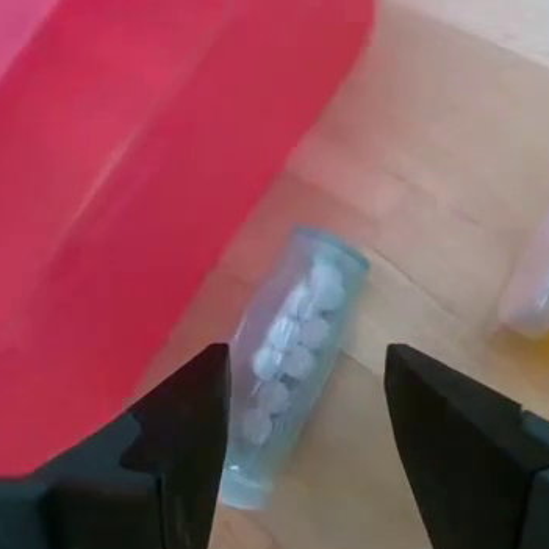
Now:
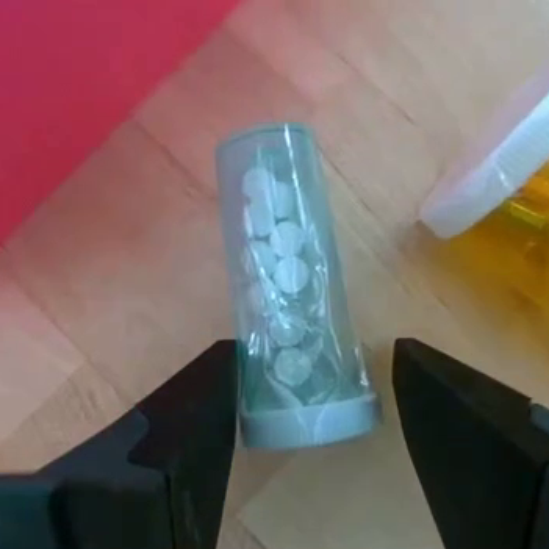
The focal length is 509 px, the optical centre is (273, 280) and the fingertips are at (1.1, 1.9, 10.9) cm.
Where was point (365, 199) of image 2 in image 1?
[446, 303]
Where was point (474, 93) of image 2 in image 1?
[532, 184]
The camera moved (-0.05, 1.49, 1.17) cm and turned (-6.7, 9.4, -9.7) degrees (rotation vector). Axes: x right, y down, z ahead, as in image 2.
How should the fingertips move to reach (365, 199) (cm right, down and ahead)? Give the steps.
In image 1: (446, 303)
Lens distortion: small
Corrected for the turn = (446, 303) rotated by (6.7, -9.4, 9.7) degrees = (356, 265)
Disparity in y = 265 - 199 = 66 px
Pixels from centre = 265 - 280 = -15 px
Depth = (focal length * move down - pixels from centre * move ahead) / disparity = (509 * 1.49 - (-15) * 1.17) / 66 = (758.41 - (-17.55)) / 66 = 775.96 / 66 = 11.8 cm
Right of the camera = (x - centre x) * depth / focal length = (365 - 273) * 11.8 / 509 = 2.1 cm
Down from the camera = (y - centre y) * depth / focal length = (199 - 280) * 11.8 / 509 = -1.9 cm
From the fingertips = (right, down, depth) - fingertips = (2.1, -1.9, 11.8) - (1.1, 1.9, 10.9) = (1.0, -3.8, 0.9) cm
Between the fingers? no
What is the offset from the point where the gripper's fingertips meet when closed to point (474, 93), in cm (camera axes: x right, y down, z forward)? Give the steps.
In image 1: (532, 184)
Lens distortion: small
Corrected for the turn = (532, 184) rotated by (6.7, -9.4, 9.7) degrees = (456, 166)
Disparity in y = 166 - 93 = 73 px
Pixels from centre = 166 - 280 = -114 px
Depth = (focal length * move down - pixels from centre * move ahead) / disparity = (509 * 1.49 - (-114) * 1.17) / 73 = (758.41 - (-133.38)) / 73 = 891.79 / 73 = 12.2 cm
Right of the camera = (x - centre x) * depth / focal length = (474 - 273) * 12.2 / 509 = 4.8 cm
Down from the camera = (y - centre y) * depth / focal length = (93 - 280) * 12.2 / 509 = -4.5 cm
From the fingertips = (right, down, depth) - fingertips = (4.8, -4.5, 12.2) - (1.1, 1.9, 10.9) = (3.7, -6.4, 1.3) cm
Between the fingers? no
